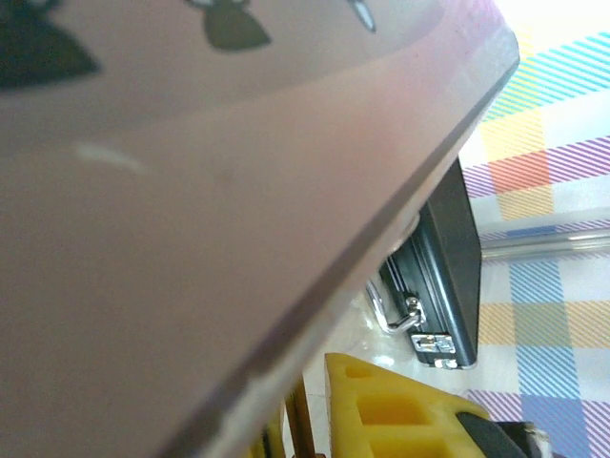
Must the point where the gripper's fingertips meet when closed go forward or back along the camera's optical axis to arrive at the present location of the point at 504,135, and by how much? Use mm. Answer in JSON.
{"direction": "forward", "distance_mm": 496}

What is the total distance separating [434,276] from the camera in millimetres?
340

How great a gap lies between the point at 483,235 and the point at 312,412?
691 millimetres

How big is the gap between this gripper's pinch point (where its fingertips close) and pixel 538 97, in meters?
0.594

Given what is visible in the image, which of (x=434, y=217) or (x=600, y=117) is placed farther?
(x=600, y=117)

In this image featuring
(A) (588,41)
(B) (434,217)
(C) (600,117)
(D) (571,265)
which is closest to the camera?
(B) (434,217)

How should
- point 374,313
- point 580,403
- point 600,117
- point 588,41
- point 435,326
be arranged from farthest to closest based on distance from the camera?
1. point 580,403
2. point 600,117
3. point 588,41
4. point 435,326
5. point 374,313

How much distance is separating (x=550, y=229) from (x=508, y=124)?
30.4 centimetres

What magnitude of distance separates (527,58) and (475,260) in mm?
274

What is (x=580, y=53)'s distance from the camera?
46.9 centimetres

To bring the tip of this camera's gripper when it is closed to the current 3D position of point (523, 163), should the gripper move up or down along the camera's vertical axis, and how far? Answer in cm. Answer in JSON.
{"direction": "up", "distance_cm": 14.8}

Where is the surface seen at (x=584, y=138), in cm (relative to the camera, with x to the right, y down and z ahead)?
(43.6, -14.0, 56.6)

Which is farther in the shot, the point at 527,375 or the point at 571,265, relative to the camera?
the point at 571,265

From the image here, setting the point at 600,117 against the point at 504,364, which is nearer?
the point at 600,117

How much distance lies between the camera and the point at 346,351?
29.9cm

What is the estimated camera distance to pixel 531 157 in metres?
0.614

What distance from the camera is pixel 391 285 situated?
37.0cm

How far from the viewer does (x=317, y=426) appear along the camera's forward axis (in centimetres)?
25.2

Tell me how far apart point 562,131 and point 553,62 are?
126 millimetres

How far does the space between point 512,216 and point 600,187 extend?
0.148 metres

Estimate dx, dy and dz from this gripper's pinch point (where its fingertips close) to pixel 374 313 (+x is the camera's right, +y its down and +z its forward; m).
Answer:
(0.069, 0.043, 0.258)

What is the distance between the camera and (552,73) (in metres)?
0.496

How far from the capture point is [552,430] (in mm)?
608

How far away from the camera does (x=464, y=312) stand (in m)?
0.380

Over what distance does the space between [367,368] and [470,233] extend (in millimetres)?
437

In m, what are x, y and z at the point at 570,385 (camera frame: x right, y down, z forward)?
(0.461, 0.265, 0.630)

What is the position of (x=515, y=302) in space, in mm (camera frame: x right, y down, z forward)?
(436, 147, 750)
